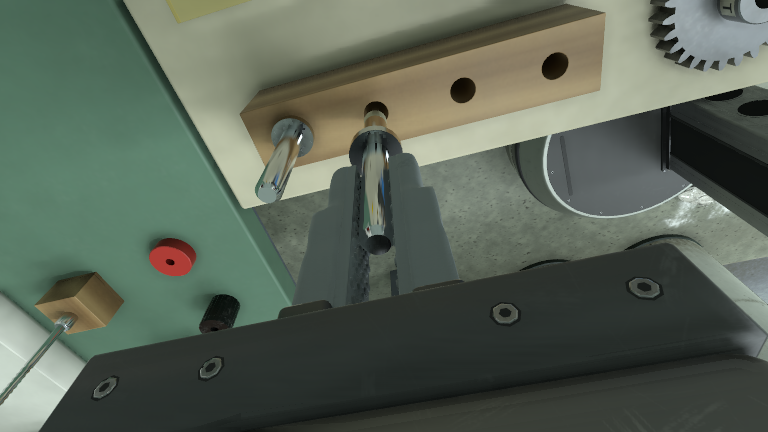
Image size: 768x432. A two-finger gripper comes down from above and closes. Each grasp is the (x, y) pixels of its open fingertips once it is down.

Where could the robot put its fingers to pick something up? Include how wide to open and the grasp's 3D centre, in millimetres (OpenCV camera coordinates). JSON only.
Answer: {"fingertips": [[143, 238], [206, 269]], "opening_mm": 56, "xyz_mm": [-180, 33, 322]}

